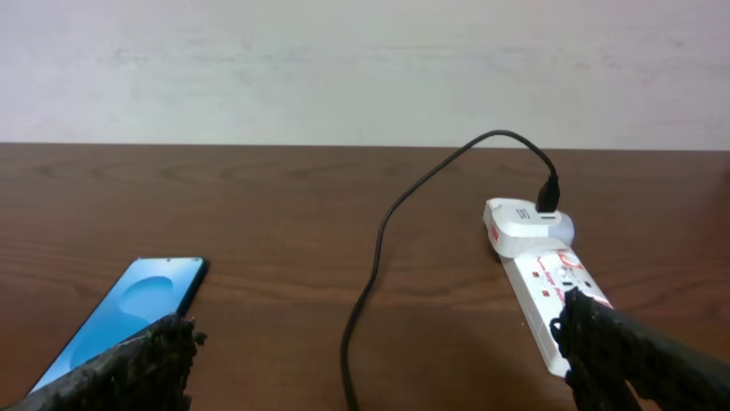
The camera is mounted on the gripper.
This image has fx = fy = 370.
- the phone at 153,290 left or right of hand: left
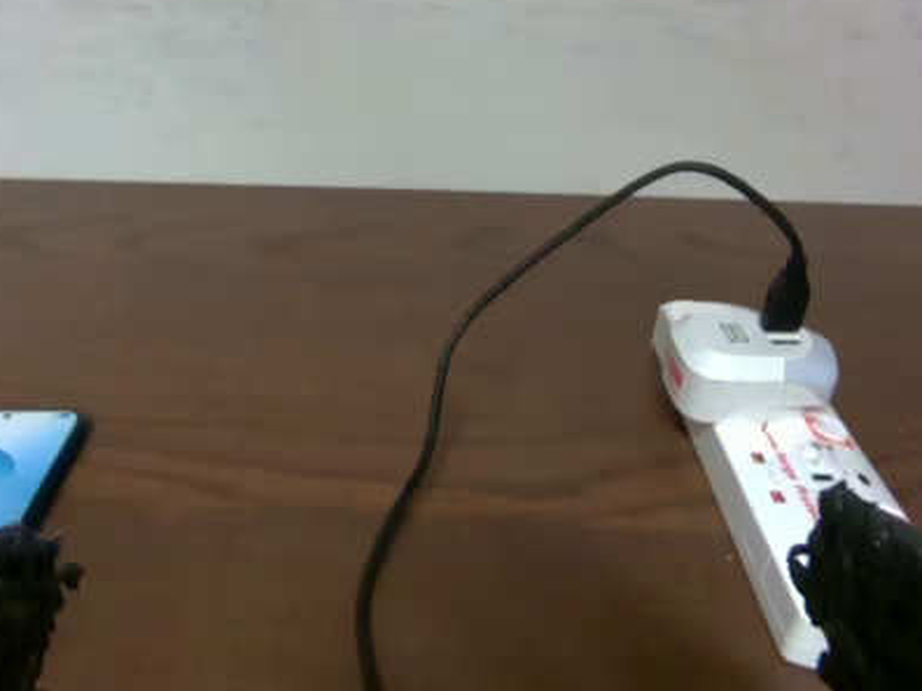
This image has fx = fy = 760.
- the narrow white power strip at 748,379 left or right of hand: right
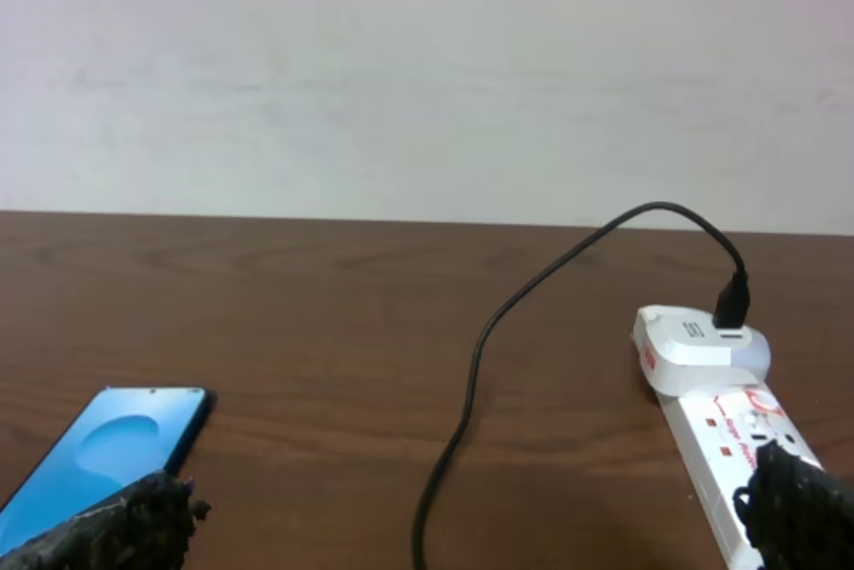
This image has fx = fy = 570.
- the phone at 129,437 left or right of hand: left
